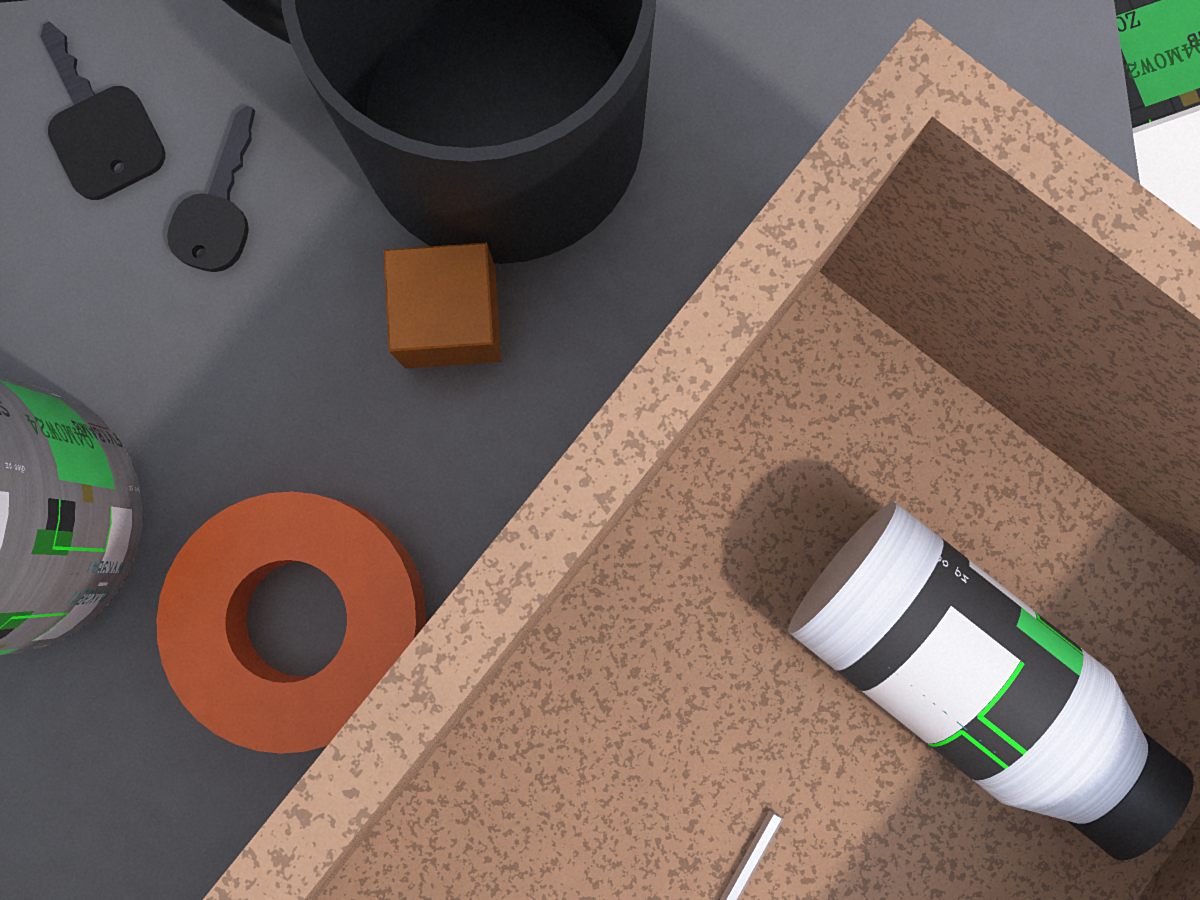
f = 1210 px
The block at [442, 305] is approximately 0.029m in width.
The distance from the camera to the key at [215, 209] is 0.344m.
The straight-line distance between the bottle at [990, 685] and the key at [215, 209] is 0.245m.
